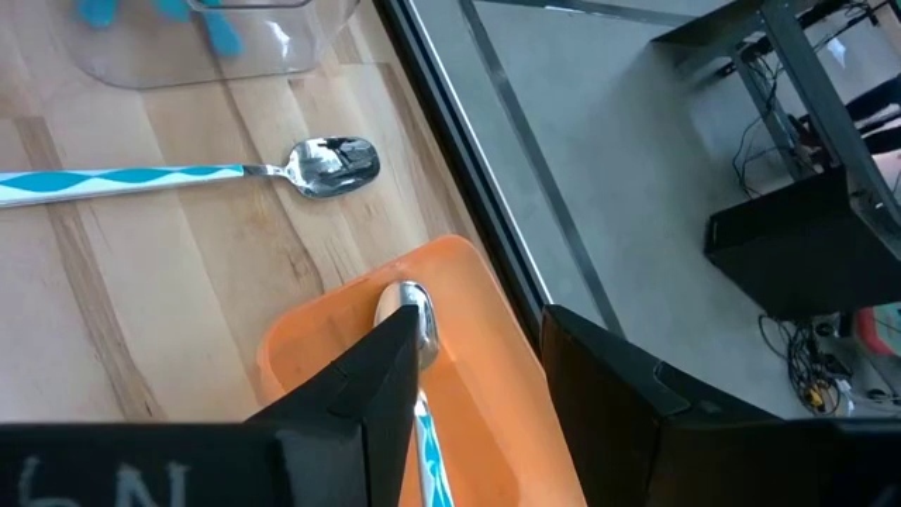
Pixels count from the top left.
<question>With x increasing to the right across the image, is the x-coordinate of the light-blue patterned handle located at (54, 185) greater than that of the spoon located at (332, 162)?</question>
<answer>No.</answer>
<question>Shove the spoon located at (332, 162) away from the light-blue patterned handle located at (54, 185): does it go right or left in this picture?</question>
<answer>Right.</answer>
